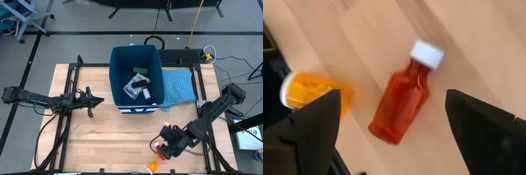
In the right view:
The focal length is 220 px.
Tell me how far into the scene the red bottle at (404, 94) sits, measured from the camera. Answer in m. 0.216
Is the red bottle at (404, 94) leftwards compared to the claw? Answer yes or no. no
